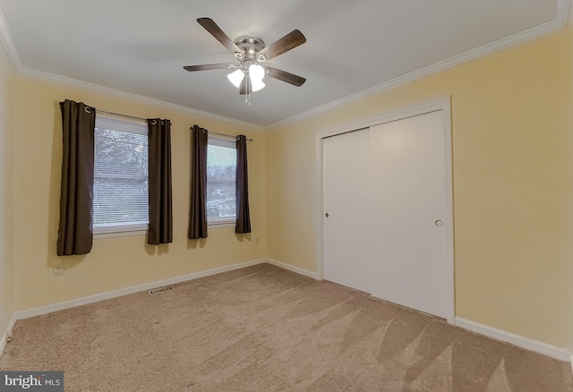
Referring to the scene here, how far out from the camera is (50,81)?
265cm

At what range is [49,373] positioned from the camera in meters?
1.69

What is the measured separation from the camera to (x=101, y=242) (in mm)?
2945

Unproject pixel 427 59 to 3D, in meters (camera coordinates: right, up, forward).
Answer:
(1.33, 1.29, 2.37)

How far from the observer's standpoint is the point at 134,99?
318 cm

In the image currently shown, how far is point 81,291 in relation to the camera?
110 inches

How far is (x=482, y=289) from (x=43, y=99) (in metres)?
4.66

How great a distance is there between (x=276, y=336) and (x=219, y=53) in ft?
8.42

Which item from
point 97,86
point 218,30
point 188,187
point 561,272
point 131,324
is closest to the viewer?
point 218,30

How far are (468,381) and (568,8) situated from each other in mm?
2606

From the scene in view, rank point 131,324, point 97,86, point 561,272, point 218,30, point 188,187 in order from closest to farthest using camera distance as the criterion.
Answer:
point 218,30 < point 561,272 < point 131,324 < point 97,86 < point 188,187

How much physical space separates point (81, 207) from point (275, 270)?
105 inches

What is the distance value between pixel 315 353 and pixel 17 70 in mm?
3779

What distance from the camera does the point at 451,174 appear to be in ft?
7.80

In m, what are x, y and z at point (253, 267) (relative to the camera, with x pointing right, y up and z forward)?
(-0.56, -1.21, 4.28)

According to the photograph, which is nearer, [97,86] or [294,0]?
[294,0]

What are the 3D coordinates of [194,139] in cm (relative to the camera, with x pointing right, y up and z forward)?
(-132, 82, 361)

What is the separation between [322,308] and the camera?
106 inches

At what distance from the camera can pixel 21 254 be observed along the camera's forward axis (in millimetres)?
2500

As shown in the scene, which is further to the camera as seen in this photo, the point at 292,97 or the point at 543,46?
the point at 292,97

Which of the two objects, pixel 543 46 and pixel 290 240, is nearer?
pixel 543 46

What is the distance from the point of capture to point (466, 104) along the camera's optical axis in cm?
231

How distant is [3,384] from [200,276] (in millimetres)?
2247
